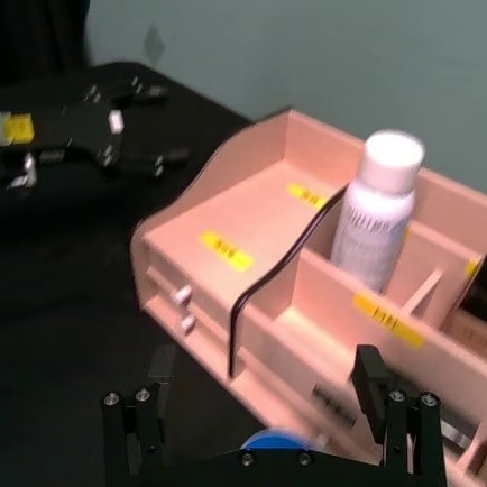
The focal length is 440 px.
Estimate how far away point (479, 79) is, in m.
0.443
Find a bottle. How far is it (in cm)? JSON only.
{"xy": [377, 207], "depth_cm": 27.0}
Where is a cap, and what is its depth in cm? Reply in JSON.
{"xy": [392, 158], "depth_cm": 25.6}
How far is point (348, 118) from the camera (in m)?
0.579
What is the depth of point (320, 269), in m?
0.306
